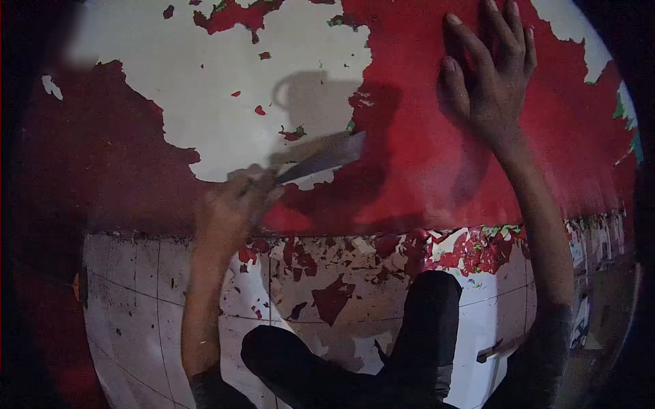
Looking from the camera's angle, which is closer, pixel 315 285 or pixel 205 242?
pixel 205 242

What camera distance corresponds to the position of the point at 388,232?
2.485 ft

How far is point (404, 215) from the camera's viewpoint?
0.756 m

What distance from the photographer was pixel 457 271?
700 mm

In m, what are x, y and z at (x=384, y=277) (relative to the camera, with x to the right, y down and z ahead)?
(0.201, 0.226, 0.704)

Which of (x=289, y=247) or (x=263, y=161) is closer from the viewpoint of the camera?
(x=263, y=161)

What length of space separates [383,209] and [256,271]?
51.9 cm

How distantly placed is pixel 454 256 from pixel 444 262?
0.174ft

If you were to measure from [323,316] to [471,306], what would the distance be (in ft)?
1.986

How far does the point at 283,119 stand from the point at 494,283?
39.07 inches

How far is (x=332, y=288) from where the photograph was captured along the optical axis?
2.312 feet

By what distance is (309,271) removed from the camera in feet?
2.387

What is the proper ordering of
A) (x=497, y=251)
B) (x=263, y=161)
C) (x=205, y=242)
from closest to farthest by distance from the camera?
(x=205, y=242), (x=263, y=161), (x=497, y=251)

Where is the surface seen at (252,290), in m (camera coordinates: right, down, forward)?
(-0.277, 0.287, 0.707)

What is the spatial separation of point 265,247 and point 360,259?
0.348m

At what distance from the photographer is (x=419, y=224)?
753 millimetres

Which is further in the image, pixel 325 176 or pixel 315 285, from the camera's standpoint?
pixel 315 285

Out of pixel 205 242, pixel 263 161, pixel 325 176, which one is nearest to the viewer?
pixel 205 242

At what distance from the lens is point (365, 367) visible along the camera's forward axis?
1.964 feet

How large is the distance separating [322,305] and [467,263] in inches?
23.75

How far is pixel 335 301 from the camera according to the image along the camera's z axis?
689 mm

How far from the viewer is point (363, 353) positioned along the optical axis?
62.5 centimetres

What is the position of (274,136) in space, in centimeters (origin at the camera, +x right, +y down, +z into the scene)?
(-6.3, -9.1, 23.4)
